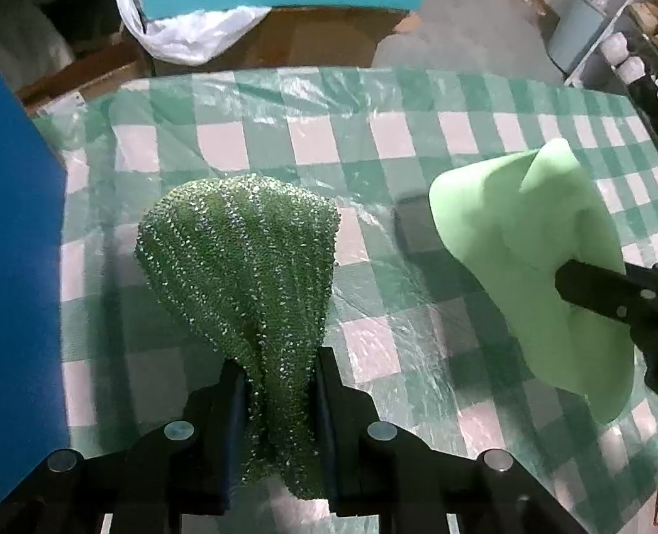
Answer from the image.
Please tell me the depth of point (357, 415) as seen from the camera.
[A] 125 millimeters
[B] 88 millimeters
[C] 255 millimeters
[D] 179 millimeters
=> [B] 88 millimeters
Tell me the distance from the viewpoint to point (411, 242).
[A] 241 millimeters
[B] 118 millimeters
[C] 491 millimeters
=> [A] 241 millimeters
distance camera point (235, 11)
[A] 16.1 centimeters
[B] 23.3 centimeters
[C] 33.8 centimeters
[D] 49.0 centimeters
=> [C] 33.8 centimeters
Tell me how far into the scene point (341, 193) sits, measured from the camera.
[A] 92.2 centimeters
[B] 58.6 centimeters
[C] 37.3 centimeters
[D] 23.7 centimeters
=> [D] 23.7 centimeters
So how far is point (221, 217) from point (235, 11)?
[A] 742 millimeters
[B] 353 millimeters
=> [B] 353 millimeters
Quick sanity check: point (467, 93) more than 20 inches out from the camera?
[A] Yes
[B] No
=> [B] No
